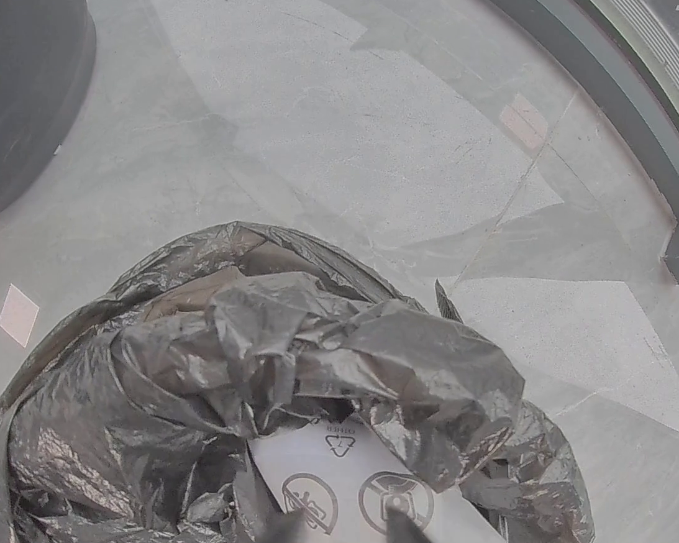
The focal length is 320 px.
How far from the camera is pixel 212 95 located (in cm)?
29.5

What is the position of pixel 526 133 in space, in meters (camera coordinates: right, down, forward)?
(0.212, -0.168, 0.338)

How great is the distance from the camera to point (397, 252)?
315mm

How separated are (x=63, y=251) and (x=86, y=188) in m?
0.07

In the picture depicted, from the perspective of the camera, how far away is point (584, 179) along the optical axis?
348mm

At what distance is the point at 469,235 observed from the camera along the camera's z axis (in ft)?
1.07

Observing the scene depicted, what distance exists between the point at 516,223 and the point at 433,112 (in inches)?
5.81

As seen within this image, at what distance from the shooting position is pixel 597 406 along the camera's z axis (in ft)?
1.15

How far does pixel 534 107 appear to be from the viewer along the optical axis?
1.116 ft

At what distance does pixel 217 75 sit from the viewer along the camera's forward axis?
296mm

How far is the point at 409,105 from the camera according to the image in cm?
32.0

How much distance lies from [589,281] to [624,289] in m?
0.08

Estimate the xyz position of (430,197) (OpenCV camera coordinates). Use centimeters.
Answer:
(9.0, -7.5, 32.1)

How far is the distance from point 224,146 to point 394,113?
0.549ft

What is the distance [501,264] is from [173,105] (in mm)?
371

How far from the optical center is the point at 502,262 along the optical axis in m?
0.33

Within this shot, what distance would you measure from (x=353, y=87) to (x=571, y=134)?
273 millimetres

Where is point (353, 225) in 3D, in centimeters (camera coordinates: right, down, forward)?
(1.3, -4.4, 31.0)
